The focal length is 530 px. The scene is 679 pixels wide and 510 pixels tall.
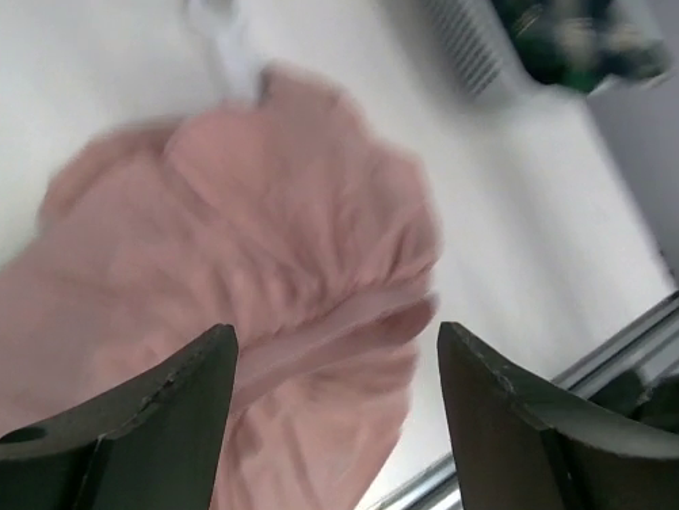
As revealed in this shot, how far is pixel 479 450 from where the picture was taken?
0.353 feet

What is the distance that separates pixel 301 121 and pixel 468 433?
14.82 inches

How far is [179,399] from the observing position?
98 millimetres

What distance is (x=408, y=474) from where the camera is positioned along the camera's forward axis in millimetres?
489

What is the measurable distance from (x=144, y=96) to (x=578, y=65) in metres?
0.436

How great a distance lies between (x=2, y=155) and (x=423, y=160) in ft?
1.323

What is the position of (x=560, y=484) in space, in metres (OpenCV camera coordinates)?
(0.029, 0.031, 0.068)

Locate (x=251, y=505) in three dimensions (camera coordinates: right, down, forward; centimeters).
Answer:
(-6.6, 18.8, 38.8)

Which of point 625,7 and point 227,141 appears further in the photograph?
point 625,7

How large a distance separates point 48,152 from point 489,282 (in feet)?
1.474

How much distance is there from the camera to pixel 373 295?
43.0 cm

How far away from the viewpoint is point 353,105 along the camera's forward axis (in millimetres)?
571

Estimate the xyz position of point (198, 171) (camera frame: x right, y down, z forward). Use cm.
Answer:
(-10.8, -6.4, 40.3)

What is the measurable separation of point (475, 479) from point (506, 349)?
19.02 inches

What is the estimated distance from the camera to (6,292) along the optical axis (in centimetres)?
38.0

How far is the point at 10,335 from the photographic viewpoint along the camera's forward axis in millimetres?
363

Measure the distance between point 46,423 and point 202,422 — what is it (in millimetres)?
40

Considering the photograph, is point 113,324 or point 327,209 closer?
point 113,324

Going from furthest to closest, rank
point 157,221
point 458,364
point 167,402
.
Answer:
point 157,221 → point 458,364 → point 167,402

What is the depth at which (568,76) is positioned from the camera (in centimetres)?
53.9

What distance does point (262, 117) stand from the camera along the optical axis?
0.434m

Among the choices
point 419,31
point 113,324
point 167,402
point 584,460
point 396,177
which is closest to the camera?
point 584,460

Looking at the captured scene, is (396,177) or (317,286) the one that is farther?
(396,177)
